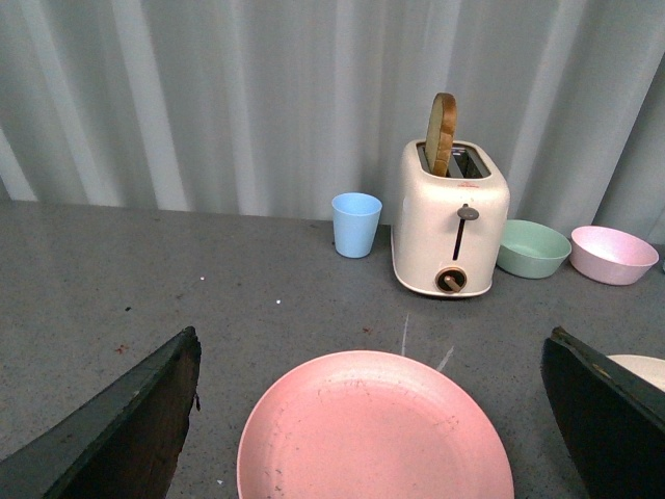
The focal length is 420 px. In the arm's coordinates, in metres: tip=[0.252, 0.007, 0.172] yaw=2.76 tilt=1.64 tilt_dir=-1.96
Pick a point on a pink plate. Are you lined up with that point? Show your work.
Pink plate: at (373, 431)
Going straight down, the gripper lands: below the picture
Offset right in the picture ≈ 0.037 m
Offset up in the picture ≈ 0.195 m
Picture right, in the arm's axes = (cos(yaw), sin(yaw)) = (cos(2.76), sin(2.76)) = (-0.928, 0.372)
Picture up, in the arm's axes = (-sin(yaw), cos(yaw)) = (-0.372, -0.928)
Move = offset right * picture right + offset up * picture up = 0.037 * (-0.928, 0.372) + 0.195 * (-0.372, -0.928) = (-0.107, -0.167) m
New position = tip + move = (0.252, 0.007) + (-0.107, -0.167) = (0.145, -0.160) m
Distance to move = sqrt((-0.107)^2 + (-0.167)^2) = 0.198 m
Lined up (within 0.02 m)? 0.198 >= 0.02, so no
